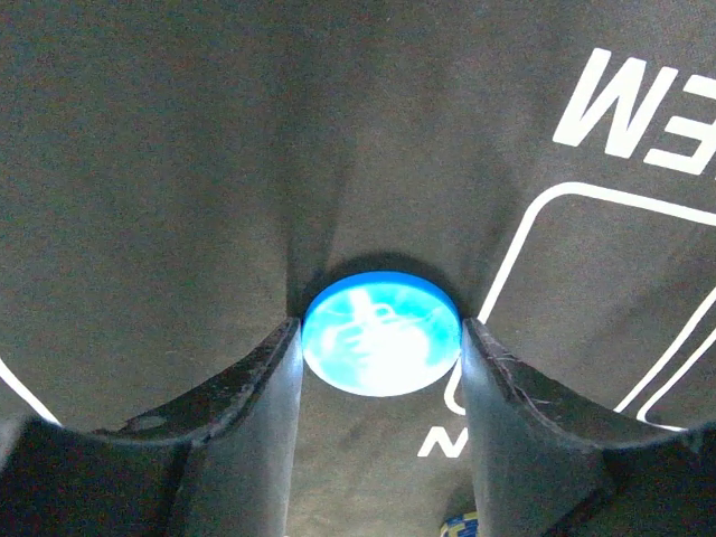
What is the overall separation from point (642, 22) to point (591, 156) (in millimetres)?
30

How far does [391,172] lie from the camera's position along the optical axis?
0.12m

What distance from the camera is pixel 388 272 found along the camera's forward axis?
0.14 meters

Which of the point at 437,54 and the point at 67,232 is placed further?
the point at 67,232

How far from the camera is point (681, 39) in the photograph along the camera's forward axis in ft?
0.32

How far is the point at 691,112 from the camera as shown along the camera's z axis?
0.348ft

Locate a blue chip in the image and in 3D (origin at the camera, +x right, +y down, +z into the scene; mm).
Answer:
(382,347), at (8, 24, 144)

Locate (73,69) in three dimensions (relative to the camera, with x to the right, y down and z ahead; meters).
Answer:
(-0.061, -0.043, 0.108)

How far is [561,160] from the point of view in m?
0.12

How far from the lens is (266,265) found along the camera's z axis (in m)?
0.14

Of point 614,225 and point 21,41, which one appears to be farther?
point 614,225

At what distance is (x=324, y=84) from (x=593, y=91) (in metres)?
0.06

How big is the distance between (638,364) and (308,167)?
0.425 ft

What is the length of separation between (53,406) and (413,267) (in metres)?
0.14

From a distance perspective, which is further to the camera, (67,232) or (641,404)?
(641,404)

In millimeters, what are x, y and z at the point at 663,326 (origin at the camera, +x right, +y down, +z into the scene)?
(99, 19, 147)

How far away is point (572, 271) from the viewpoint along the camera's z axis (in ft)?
0.45

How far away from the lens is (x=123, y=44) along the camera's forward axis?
0.10 metres
